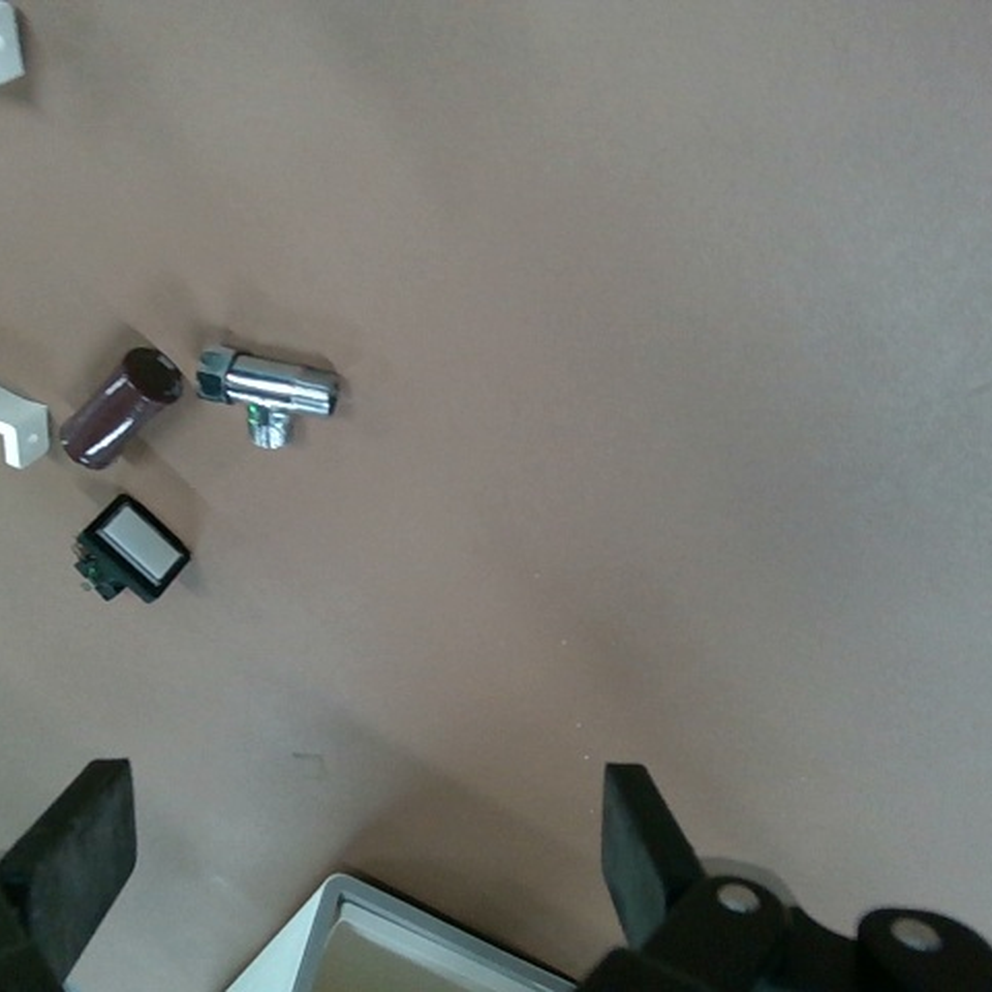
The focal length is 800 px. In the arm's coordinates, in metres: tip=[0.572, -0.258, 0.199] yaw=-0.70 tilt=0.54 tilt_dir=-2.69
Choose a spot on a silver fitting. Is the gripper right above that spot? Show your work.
Silver fitting: pixel (275, 391)
Spot straight below the gripper: (506, 392)
Error right in the image ≈ -0.095 m
Error up in the image ≈ 0.000 m
Image right, in the arm's axes = (cos(yaw), sin(yaw)) = (cos(-0.70), sin(-0.70)) = (0.765, -0.644)
Image up, in the arm's axes = (-sin(yaw), cos(yaw)) = (0.644, 0.765)
Move = error right × image right + error up × image up = -0.095 × (0.765, -0.644) + 0.000 × (0.644, 0.765) = (-0.073, 0.061) m
Target = tip + move = (0.572, -0.258) + (-0.073, 0.061) = (0.499, -0.197) m
Length of the move = √((-0.073)² + 0.061²) = 0.095 m
Lined up (within 0.02 m)? 0.095 ≥ 0.02, so no
